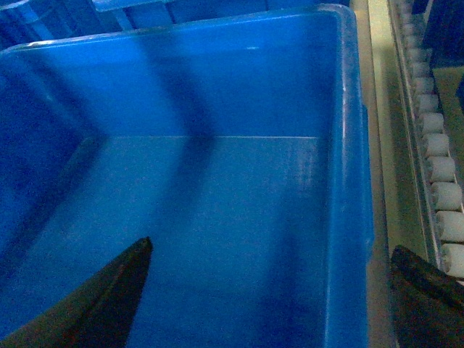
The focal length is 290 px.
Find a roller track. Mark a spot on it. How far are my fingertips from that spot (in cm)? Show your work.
Where the fingertips would meet: at (262, 246), depth ~ 10.1 cm
Roller track: at (439, 167), depth ~ 33.8 cm
Forward = object depth - fingertip depth = 33.8 - 10.1 = 23.7 cm
Right of the fingertips ~ 22.9 cm
Down from the fingertips ~ -3.9 cm
Straight-line distance = sqrt(forward**2 + right**2 + down**2) = sqrt(23.7**2 + 22.9**2 + (-3.9)**2) = 33.2 cm
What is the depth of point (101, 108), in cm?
41.6
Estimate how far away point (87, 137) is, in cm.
48.0
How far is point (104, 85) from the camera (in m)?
0.374
